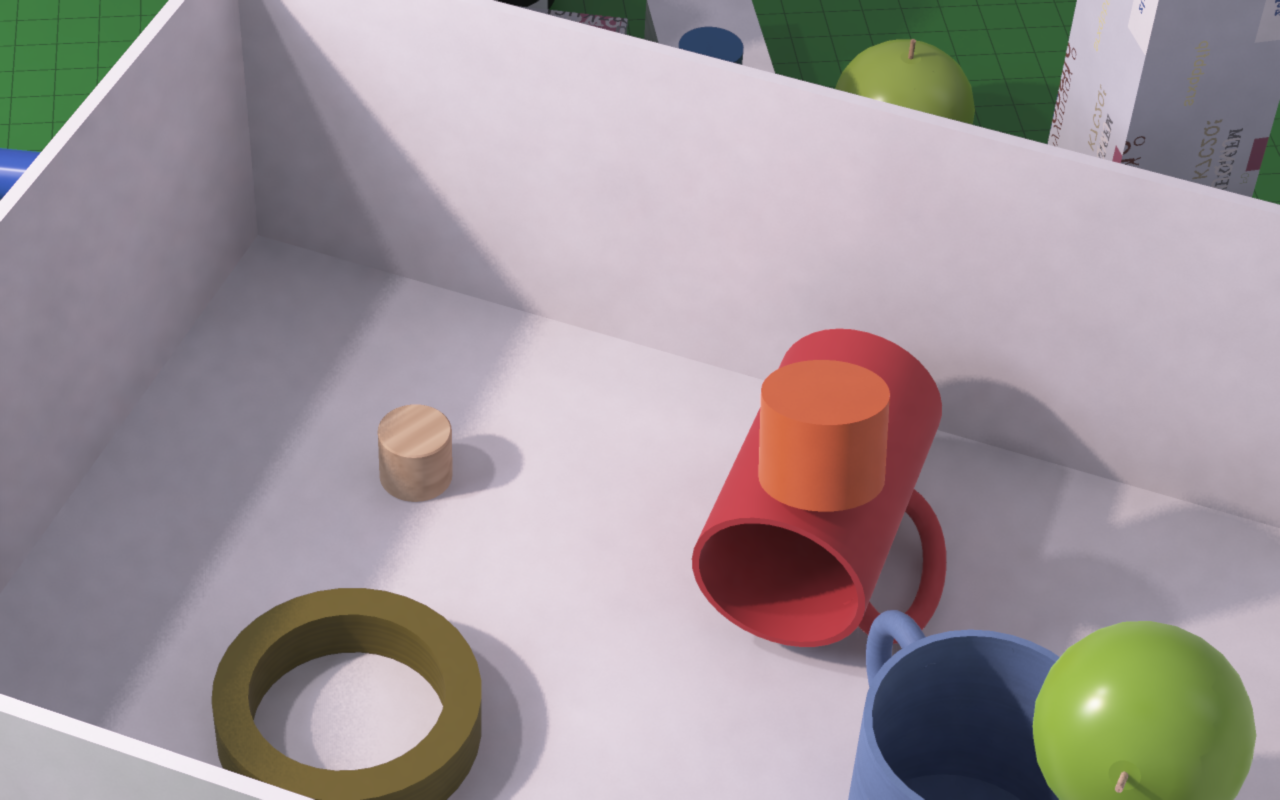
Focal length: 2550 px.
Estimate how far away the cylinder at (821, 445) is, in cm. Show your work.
Physical span ≈ 6.0 cm
Opposite edges: (818, 510), (827, 360)
Apparent span = √((827 - 818)² + (510 - 360)²) = 150 px
Depth = focal length · physical span / apparent span = 2550 · 6.0 / 150 = 102.0 cm
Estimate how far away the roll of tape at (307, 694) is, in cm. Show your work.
Physical span ≈ 10.3 cm
Opposite edges: (212, 694), (480, 694)
Apparent span = 480 - 212 = 268 px
Depth = focal length · physical span / apparent span = 2550 · 10.3 / 268 = 98.0 cm
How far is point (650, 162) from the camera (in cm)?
108.6
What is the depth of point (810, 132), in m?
1.04
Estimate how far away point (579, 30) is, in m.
1.05
